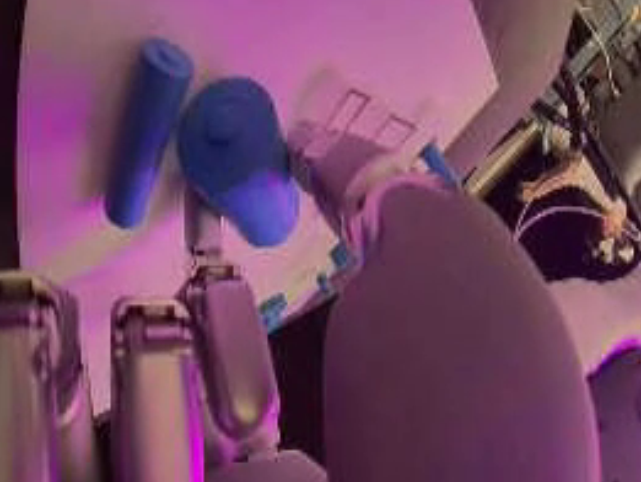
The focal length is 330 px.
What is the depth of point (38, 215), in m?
0.092
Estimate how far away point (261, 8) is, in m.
0.089
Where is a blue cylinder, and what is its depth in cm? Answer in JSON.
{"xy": [148, 129], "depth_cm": 7.9}
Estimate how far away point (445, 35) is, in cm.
15.5
